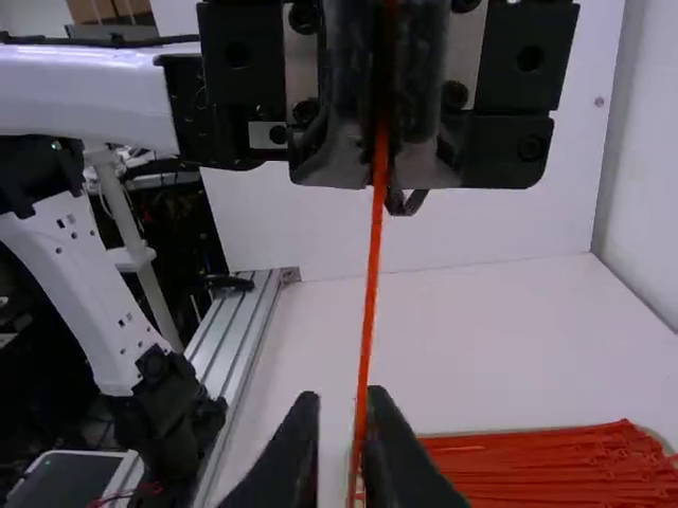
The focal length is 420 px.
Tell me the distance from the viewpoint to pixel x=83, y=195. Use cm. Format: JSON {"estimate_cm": 36.9}
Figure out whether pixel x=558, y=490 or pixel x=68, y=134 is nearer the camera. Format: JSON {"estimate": "pixel x=68, y=134"}
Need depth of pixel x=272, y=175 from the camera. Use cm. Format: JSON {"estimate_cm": 81.6}
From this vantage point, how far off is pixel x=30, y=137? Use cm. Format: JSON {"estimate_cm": 32.3}
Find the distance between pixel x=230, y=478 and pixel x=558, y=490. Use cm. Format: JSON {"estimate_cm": 37.9}
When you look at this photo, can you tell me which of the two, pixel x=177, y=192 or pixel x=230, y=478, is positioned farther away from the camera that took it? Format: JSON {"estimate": "pixel x=177, y=192"}
